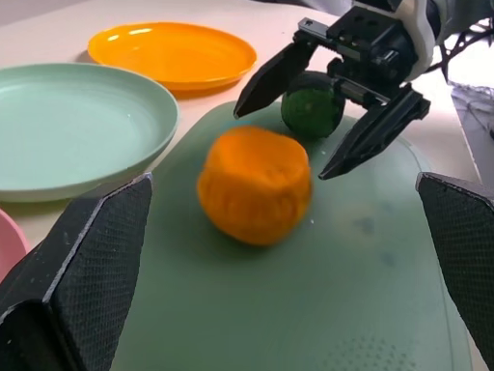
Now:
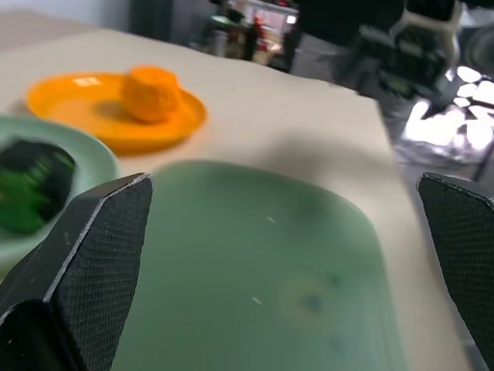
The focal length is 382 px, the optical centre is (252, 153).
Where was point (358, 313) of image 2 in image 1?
[409, 236]
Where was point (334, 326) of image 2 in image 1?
[386, 246]
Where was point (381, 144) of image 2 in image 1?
[436, 83]
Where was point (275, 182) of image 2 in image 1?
hidden
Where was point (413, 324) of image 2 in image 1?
hidden
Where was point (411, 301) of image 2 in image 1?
hidden
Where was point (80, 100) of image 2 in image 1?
[137, 49]
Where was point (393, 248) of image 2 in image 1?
hidden
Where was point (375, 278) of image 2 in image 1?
hidden
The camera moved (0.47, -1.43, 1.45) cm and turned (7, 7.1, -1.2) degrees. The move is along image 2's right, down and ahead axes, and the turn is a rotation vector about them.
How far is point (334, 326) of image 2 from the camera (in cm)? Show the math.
In image 1: (386, 246)
Lens distortion: small
Without the rotation = (386, 246) rotated by (-7, -7.1, 1.2) degrees = (336, 295)
Shift in y = 295 - 326 = -31 px
Pixels from centre = 295 - 153 = 142 px
Depth = (focal length · move down - pixels from centre · move ahead) / shift = (382 · (-1.43) - 142 · 1.45) / (-31) = (-546.26 - 205.9) / (-31) = -752.16 / (-31) = 24.3 cm
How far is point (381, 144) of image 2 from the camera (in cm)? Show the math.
In image 1: (436, 83)
Lens distortion: small
Without the rotation = (436, 83) rotated by (-7, -7.1, 1.2) degrees = (379, 136)
Shift in y = 136 - 144 = -8 px, too small to triangulate
Depth by eye ≈ 55.3 cm
